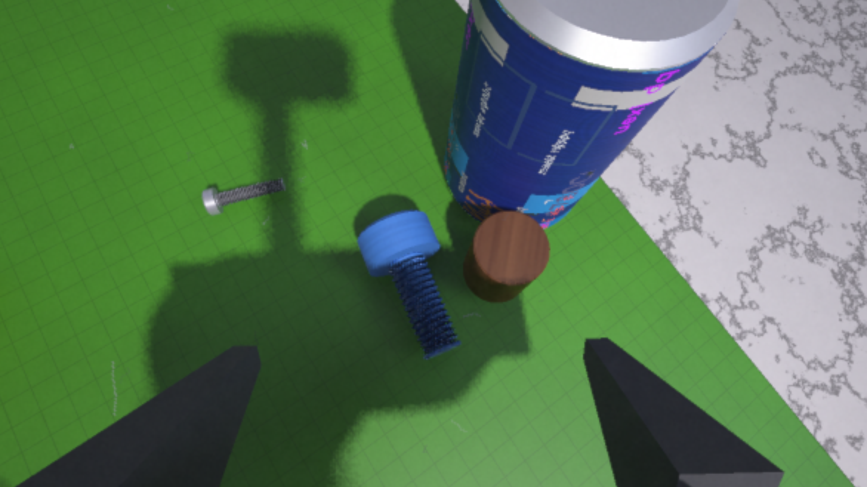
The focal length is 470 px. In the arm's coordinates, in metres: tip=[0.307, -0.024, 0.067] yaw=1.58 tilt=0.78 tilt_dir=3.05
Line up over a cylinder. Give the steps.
Cylinder: pixel (505, 256)
Going straight down, the gripper lands at: (418, 362)
Offset right in the image ≈ 0.030 m
Offset up in the image ≈ 0.035 m
Image right, in the arm's axes = (cos(yaw), sin(yaw)) = (cos(1.58), sin(1.58)) = (-0.009, 1.000)
Image up, in the arm's axes = (-sin(yaw), cos(yaw)) = (-1.000, -0.009)
Move = offset right * image right + offset up * image up = 0.030 * (-0.009, 1.000) + 0.035 * (-1.000, -0.009) = (-0.035, 0.030) m
Goal = tip + move = (0.307, -0.024) + (-0.035, 0.030) = (0.272, 0.006) m
Length of the move = sqrt((-0.035)^2 + 0.030^2) = 0.046 m
Already lined up (within 0.02 m)? 0.046 >= 0.02, so no
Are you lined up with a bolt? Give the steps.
Bolt: pixel (404, 258)
Going straight down, the gripper lands at: (418, 362)
Offset right in the image ≈ -0.007 m
Offset up in the image ≈ 0.038 m
Image right, in the arm's axes = (cos(yaw), sin(yaw)) = (cos(1.58), sin(1.58)) = (-0.009, 1.000)
Image up, in the arm's axes = (-sin(yaw), cos(yaw)) = (-1.000, -0.009)
Move = offset right * image right + offset up * image up = -0.007 * (-0.009, 1.000) + 0.038 * (-1.000, -0.009) = (-0.038, -0.007) m
Goal = tip + move = (0.307, -0.024) + (-0.038, -0.007) = (0.269, -0.031) m
Length of the move = sqrt((-0.038)^2 + (-0.007)^2) = 0.039 m
Lined up (within 0.02 m)? 0.039 >= 0.02, so no
